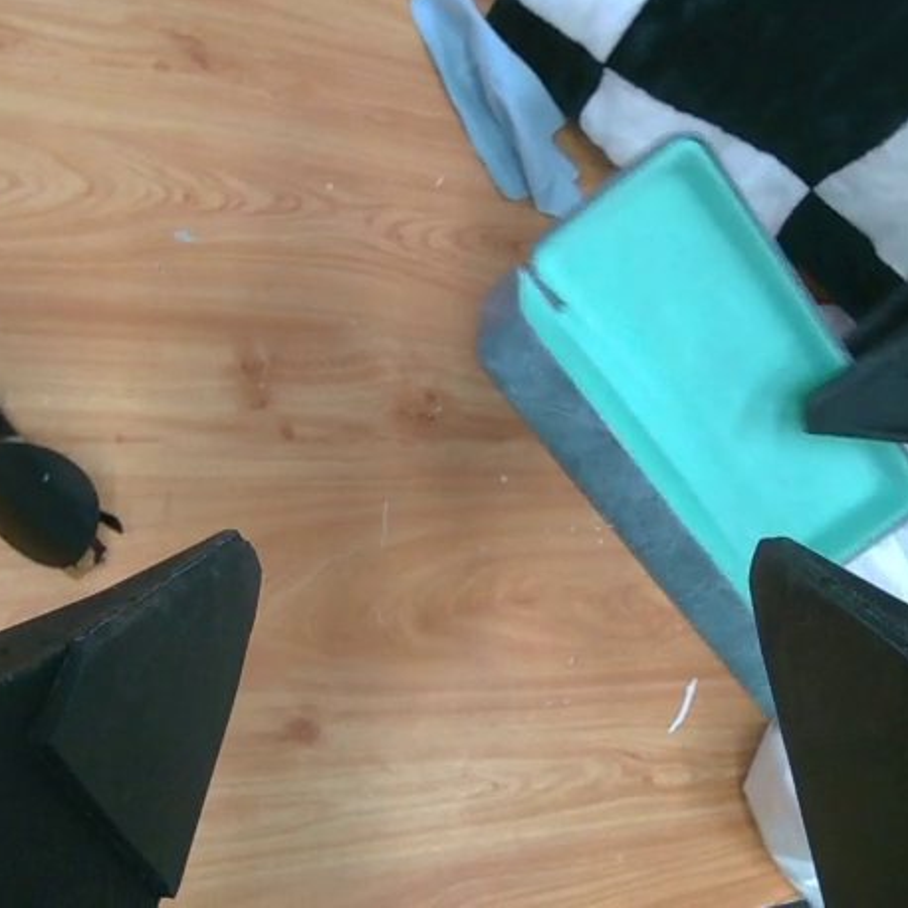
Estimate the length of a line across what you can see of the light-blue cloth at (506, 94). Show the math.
Physical span ≈ 5.2 cm
Edges: (459, 118), (539, 78)
Span in the image = √((539 - 459)² + (118 - 78)²) = 89 px
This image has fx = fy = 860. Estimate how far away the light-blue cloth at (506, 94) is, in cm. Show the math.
Depth = focal length · physical span / span in the image = 860 · 5.2 / 89 = 50.2 cm
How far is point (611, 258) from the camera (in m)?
0.271
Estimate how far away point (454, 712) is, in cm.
42.4
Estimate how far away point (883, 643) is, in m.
0.098
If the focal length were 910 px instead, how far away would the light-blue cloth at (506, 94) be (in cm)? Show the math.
Depth = focal length · physical span / span in the image = 910 · 5.2 / 89 = 53.2 cm
